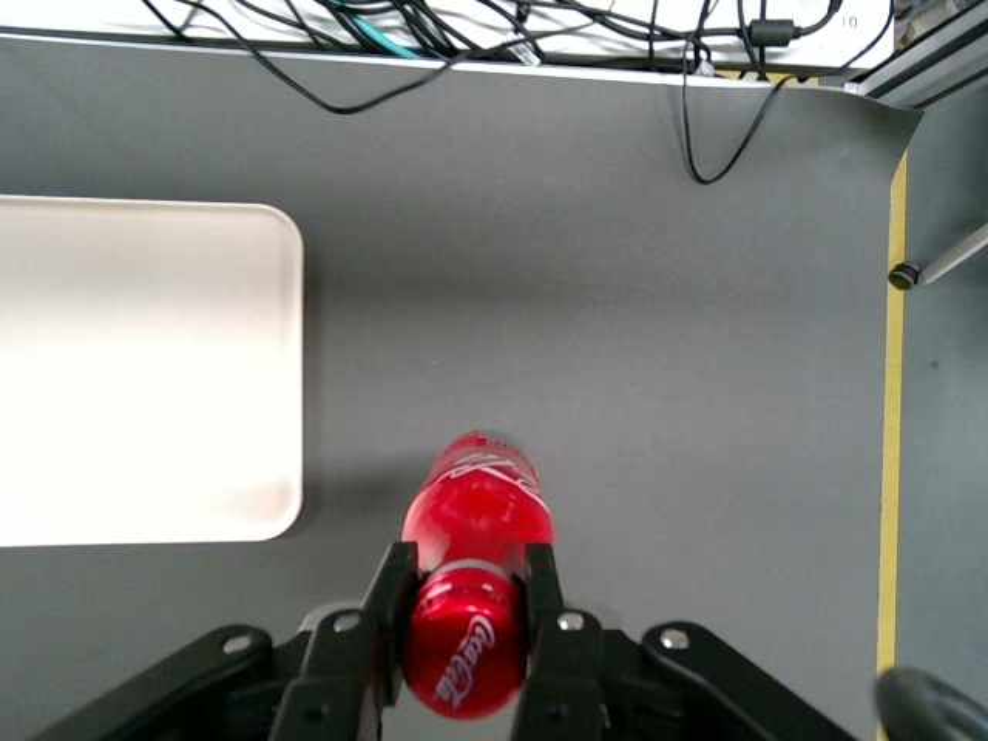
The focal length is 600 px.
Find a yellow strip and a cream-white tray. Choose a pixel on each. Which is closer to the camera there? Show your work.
Yellow strip: at (886, 463), depth ≈ 54.4 cm
Cream-white tray: at (147, 371), depth ≈ 46.3 cm
Comparison: 46.3 < 54.4
Answer: cream-white tray
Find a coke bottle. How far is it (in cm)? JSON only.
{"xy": [477, 504], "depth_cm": 17.4}
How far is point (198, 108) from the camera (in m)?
0.467
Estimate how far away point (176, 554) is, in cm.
46.5
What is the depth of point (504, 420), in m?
0.495
